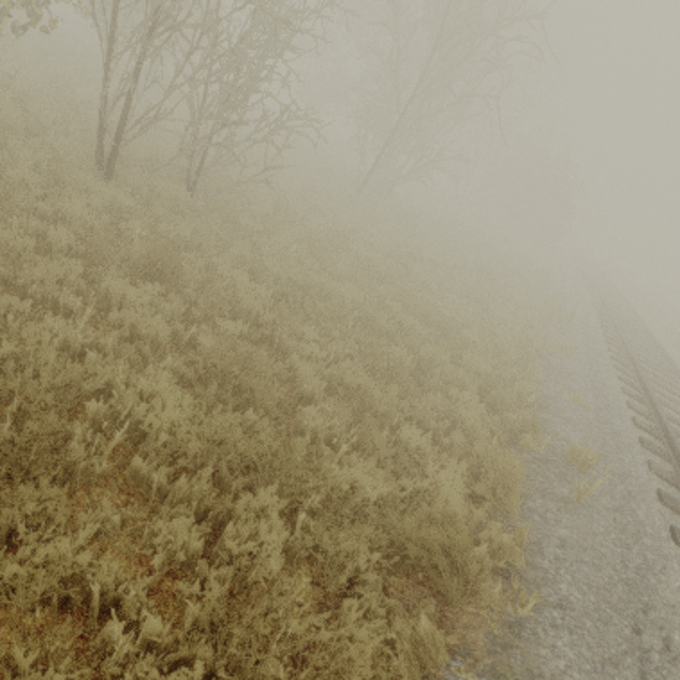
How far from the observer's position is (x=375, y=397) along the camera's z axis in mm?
6740

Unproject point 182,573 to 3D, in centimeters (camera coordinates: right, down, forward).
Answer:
(-111, 162, 386)

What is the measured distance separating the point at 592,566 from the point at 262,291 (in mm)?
4916

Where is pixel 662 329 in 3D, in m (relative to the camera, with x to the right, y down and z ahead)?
(14.35, -0.49, 28.65)

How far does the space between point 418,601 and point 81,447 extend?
292 cm

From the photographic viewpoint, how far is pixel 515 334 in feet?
40.4

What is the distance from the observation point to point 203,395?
5.34 m

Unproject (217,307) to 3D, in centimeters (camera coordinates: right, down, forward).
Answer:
(-157, -41, 708)

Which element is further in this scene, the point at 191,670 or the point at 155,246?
the point at 155,246

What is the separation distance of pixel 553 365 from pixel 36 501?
11069 millimetres

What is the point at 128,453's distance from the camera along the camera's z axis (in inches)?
180

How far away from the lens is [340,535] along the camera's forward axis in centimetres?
444

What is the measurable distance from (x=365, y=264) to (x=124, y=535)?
381 inches

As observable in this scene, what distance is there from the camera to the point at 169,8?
7.21m

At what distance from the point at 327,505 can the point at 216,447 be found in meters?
1.38

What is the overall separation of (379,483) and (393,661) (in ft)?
5.09

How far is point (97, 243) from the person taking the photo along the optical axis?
6652mm

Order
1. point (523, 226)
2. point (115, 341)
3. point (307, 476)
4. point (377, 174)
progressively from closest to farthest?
point (307, 476)
point (115, 341)
point (377, 174)
point (523, 226)

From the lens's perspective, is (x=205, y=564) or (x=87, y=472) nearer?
(x=205, y=564)

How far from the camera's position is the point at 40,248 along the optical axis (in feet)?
21.9

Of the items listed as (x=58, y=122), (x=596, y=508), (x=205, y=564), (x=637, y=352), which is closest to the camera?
(x=205, y=564)

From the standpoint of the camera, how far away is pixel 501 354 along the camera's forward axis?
1131 cm
